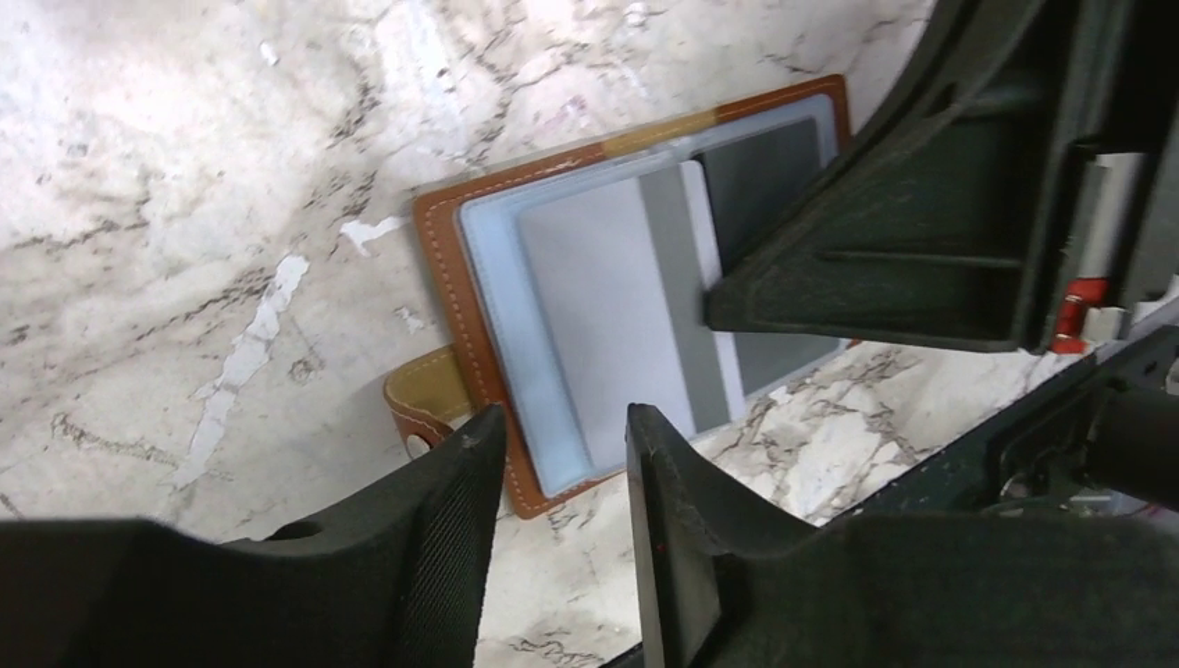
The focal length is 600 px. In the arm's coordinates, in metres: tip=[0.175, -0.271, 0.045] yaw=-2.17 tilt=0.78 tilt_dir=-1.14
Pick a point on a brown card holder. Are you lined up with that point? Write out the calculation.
Brown card holder: pixel (448, 383)
Spot straight below the gripper: (522, 385)
Offset right in the picture ~ -0.019 m
Offset up in the picture ~ 0.001 m
Picture right, in the arm's axes = (cos(yaw), sin(yaw)) = (cos(-2.17), sin(-2.17)) = (-0.564, -0.826)
Picture up, in the arm's axes = (-sin(yaw), cos(yaw)) = (0.826, -0.564)
Move = offset right * picture right + offset up * picture up = -0.019 * (-0.564, -0.826) + 0.001 * (0.826, -0.564) = (0.012, 0.015) m
Target = tip + move = (0.175, -0.271) + (0.012, 0.015) = (0.187, -0.256) m
Distance to move = sqrt(0.012**2 + 0.015**2) = 0.019 m
Lined up (within 0.02 m)? 0.019 < 0.02, so yes
